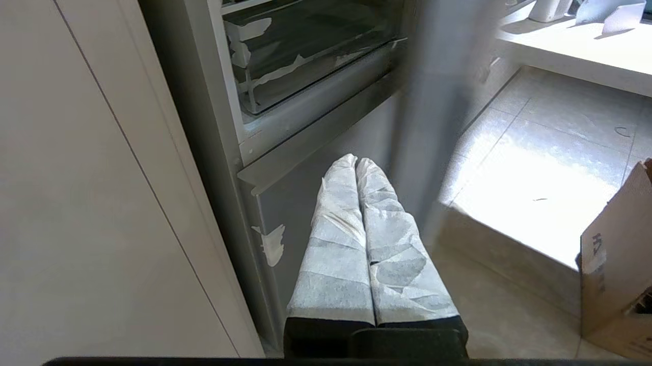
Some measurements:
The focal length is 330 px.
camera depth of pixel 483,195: 155.7 cm
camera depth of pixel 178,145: 43.1 cm
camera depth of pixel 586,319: 109.3 cm
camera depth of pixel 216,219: 60.5 cm
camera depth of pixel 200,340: 67.7 cm
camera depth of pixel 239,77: 45.6 cm
